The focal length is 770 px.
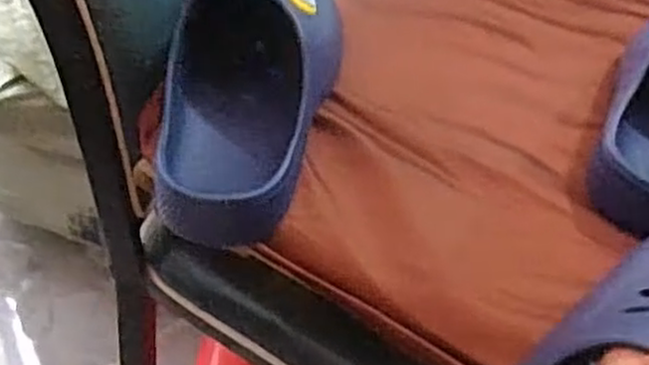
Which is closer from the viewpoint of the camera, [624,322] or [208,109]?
[624,322]

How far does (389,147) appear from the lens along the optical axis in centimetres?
55.7

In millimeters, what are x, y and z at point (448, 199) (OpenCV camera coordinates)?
(83, 11, 525)

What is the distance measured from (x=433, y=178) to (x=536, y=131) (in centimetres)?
11.0

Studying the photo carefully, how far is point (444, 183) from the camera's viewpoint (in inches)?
21.05

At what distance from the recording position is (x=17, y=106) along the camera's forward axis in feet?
3.32

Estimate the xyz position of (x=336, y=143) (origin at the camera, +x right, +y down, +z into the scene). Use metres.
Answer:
(0.009, -0.028, 0.555)

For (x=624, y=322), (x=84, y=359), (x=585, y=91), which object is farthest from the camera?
(x=84, y=359)

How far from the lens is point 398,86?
62.0 centimetres

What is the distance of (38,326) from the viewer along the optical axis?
111.0 centimetres

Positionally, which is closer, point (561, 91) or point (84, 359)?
point (561, 91)

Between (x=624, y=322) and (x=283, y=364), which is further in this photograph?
(x=283, y=364)

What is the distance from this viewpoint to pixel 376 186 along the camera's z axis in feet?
1.74

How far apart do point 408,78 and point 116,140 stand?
24.2 cm

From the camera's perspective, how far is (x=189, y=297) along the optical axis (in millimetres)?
686

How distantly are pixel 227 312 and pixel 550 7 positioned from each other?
409 millimetres

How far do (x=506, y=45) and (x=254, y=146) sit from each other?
0.27m

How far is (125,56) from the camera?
0.58 m

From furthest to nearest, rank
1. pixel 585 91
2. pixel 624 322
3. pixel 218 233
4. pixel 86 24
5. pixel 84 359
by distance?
pixel 84 359 > pixel 585 91 > pixel 86 24 > pixel 218 233 > pixel 624 322

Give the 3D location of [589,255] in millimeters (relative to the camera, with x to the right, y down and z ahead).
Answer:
(164, 45, 490)

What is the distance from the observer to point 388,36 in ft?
2.18

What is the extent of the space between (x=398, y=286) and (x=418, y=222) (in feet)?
0.18

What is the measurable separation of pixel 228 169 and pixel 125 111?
142 millimetres
